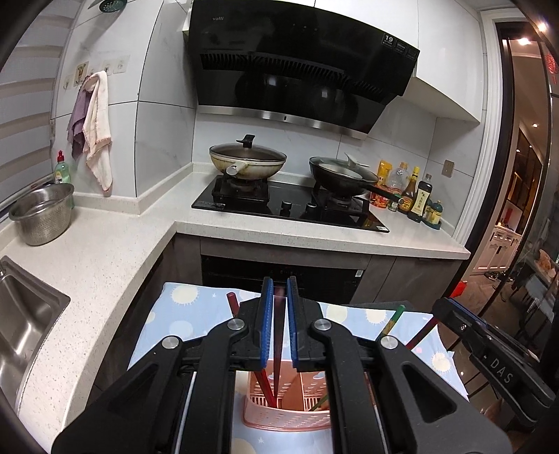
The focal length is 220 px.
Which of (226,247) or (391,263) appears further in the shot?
(391,263)

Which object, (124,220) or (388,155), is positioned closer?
(124,220)

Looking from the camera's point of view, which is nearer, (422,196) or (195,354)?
(195,354)

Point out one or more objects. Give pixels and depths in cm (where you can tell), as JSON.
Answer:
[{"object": "patterned cloth", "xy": [181, 314], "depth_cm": 38.0}, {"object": "pink holder", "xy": [286, 401]}, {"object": "dark red chopstick", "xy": [278, 342]}]

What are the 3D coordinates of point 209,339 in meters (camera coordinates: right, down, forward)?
(-0.025, 0.041, 0.067)

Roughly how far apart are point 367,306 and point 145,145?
31.73 inches

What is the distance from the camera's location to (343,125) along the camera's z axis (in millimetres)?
986

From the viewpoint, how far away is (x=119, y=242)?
0.44 m

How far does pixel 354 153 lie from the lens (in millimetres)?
1126

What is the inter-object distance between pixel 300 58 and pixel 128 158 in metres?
0.69

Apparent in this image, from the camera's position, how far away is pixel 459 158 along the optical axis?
86.3 cm

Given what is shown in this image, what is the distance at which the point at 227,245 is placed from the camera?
661 millimetres

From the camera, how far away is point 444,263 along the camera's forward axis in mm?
794

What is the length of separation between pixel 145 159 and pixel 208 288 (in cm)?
47.3

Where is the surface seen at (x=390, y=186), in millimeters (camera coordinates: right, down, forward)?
(659, -242, 1155)

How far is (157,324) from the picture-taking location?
1.128 ft

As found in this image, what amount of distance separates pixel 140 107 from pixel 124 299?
1.713 feet

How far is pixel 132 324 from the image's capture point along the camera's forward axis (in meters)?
0.33
